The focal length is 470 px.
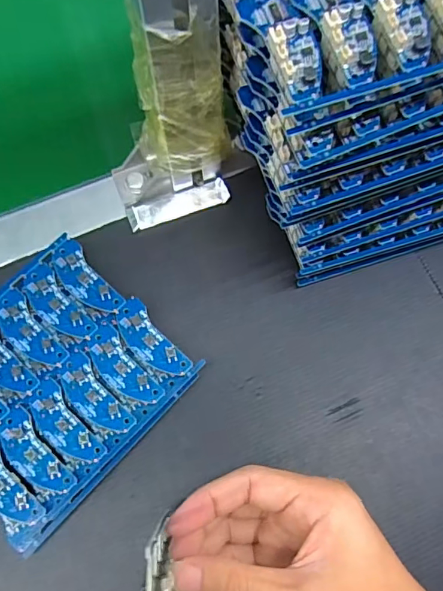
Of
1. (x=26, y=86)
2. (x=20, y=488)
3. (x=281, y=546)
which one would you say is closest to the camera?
(x=281, y=546)

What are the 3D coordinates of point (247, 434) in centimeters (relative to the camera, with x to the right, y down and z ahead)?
(1.8, 9.8, 31.4)

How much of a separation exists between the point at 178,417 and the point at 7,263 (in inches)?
6.91

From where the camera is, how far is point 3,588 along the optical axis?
27.2 centimetres

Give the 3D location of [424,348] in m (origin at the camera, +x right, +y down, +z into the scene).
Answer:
(0.146, 0.042, 0.336)

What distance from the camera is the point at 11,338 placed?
32.2cm

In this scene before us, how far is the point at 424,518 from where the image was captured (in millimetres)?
288

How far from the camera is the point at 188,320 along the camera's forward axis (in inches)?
13.57

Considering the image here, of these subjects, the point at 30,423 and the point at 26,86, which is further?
the point at 26,86

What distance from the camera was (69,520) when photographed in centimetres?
28.6

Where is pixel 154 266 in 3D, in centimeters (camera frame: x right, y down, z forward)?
(-5.0, -1.6, 36.1)

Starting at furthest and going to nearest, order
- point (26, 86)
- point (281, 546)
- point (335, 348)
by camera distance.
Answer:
point (26, 86)
point (335, 348)
point (281, 546)

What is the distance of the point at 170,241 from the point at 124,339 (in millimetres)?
88

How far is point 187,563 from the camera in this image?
188 mm

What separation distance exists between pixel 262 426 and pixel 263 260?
0.403ft

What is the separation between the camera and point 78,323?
0.33 metres

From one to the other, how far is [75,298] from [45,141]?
0.77 meters

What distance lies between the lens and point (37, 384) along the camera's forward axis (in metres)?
0.31

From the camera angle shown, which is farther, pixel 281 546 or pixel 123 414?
pixel 123 414

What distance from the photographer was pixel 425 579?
272mm

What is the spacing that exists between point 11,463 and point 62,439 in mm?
35

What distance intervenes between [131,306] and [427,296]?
21.5 centimetres

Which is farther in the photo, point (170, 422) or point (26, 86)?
point (26, 86)
